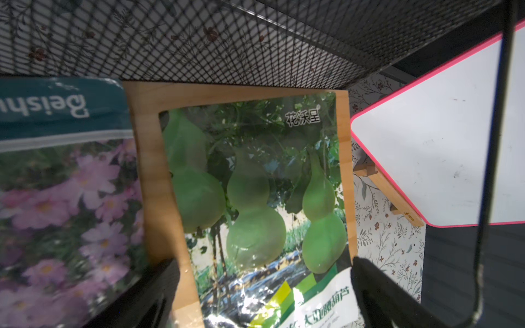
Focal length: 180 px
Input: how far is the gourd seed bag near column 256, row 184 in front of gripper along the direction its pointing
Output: 1.4 in
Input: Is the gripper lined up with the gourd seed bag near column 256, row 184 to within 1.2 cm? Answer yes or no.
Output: no
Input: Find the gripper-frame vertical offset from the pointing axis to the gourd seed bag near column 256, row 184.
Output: 1.0 in up
